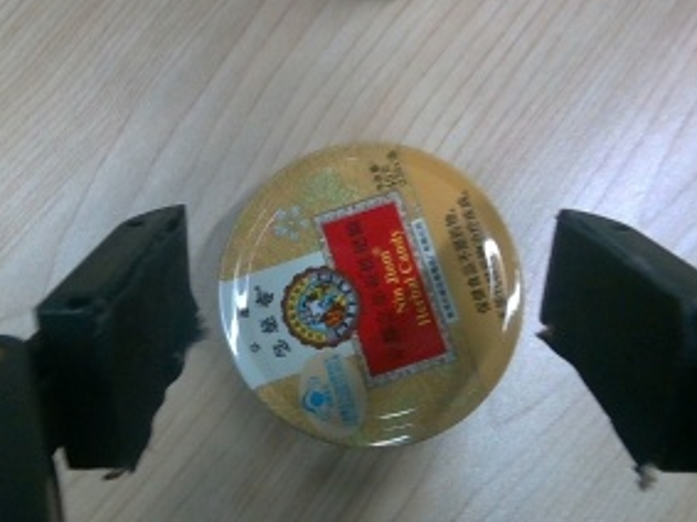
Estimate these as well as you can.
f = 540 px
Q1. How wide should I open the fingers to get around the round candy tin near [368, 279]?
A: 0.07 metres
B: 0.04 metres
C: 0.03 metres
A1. A: 0.07 metres

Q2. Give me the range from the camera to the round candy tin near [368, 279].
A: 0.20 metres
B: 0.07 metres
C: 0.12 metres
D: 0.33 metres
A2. C: 0.12 metres

